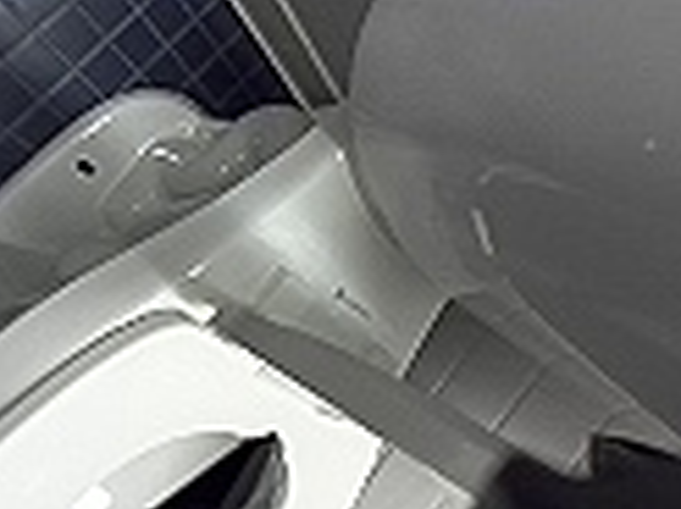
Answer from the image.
Are the camera and the point at (x=401, y=52) separated by more than 0.2 m?

Yes.

Are the camera and the point at (x=445, y=190) separated by more than 0.2 m?

Yes.

Are the camera and the point at (x=506, y=201) separated by more than 0.2 m?

Yes.

Are the camera and the point at (x=423, y=301) separated by more than 1.1 m?

No.

Are the camera and the point at (x=307, y=207) separated by more than 0.17 m?

Yes.

